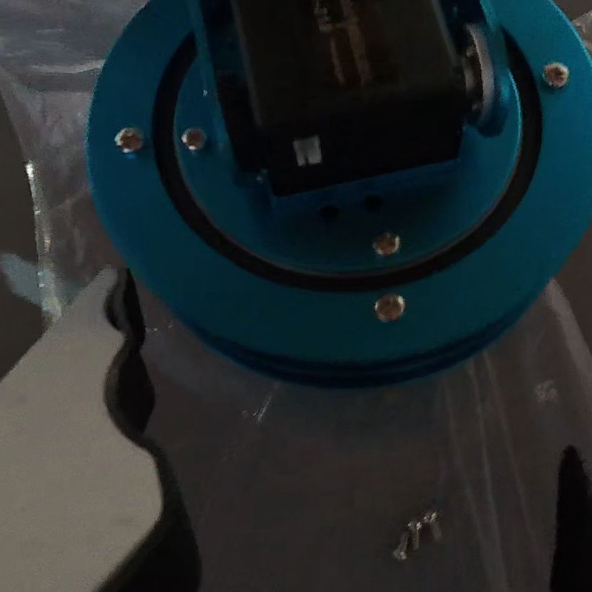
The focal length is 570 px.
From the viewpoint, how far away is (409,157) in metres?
0.118

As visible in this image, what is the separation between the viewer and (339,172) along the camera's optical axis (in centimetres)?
11.8

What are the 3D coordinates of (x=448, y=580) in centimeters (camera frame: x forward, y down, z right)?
(16.4, 8.5, 4.7)

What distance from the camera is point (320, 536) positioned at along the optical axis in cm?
17.4

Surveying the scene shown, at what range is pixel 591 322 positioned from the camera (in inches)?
7.15

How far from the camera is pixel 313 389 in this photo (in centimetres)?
18.9

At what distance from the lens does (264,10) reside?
0.380 feet

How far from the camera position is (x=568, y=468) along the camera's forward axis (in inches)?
6.60

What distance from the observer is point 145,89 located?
144 millimetres

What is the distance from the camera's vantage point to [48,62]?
9.84 inches
